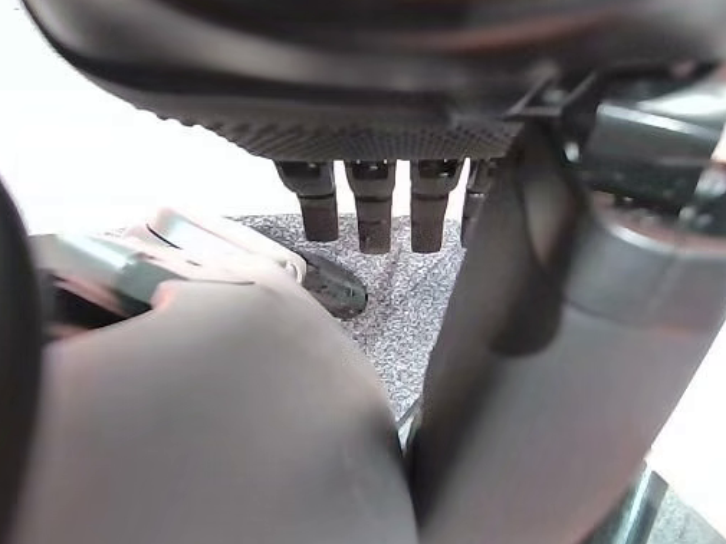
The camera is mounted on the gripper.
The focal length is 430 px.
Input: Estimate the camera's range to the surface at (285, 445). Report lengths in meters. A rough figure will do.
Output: Around 0.08 m.
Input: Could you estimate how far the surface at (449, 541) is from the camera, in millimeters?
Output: Somewhere near 97 mm.
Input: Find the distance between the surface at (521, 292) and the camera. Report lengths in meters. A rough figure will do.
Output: I'd estimate 0.06 m.
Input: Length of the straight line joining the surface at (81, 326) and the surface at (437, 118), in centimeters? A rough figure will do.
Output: roughly 11 cm
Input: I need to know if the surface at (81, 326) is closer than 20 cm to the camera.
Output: Yes
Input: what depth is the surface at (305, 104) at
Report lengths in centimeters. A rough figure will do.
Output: Somewhere near 6 cm.
